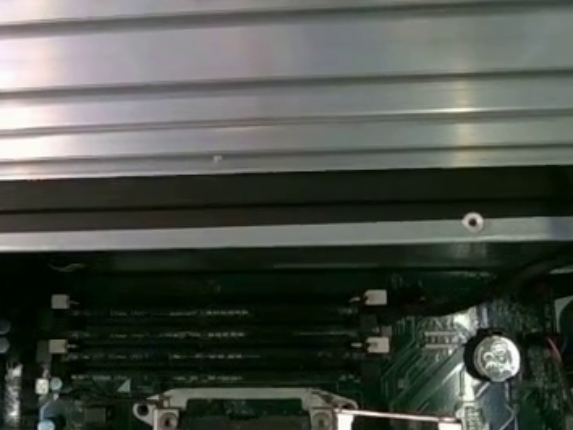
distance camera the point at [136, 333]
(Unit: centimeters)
Roughly 29.4 cm

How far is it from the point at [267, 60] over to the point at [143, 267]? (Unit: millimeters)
Roughly 133 mm

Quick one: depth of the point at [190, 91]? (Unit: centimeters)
Roughly 34.6 cm

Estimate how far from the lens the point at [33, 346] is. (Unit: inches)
Roughly 11.4 in

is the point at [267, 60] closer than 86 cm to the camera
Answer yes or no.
Yes

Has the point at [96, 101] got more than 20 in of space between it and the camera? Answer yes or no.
No

